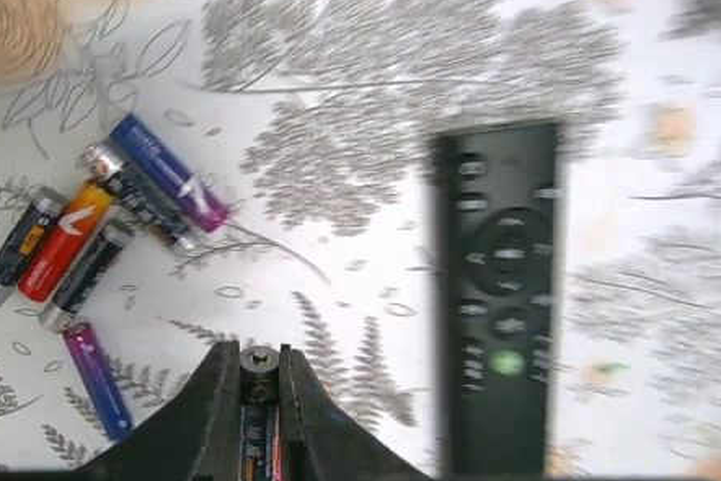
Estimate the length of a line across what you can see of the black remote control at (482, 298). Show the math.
Real size ≈ 3.4 cm
Edges: (445, 299), (551, 298)
Size in the image = √((551 − 445)² + (299 − 298)²) = 106 px
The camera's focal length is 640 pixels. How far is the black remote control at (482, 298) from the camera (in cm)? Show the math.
Distance from the camera = focal length × real size ÷ size in the image = 640 × 3.4 ÷ 106 = 20.5 cm
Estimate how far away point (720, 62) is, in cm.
19.9
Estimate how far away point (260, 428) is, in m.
0.137
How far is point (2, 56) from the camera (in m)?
0.185
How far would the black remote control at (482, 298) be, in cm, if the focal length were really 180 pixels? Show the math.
Distance from the camera = focal length × real size ÷ size in the image = 180 × 3.4 ÷ 106 = 5.8 cm
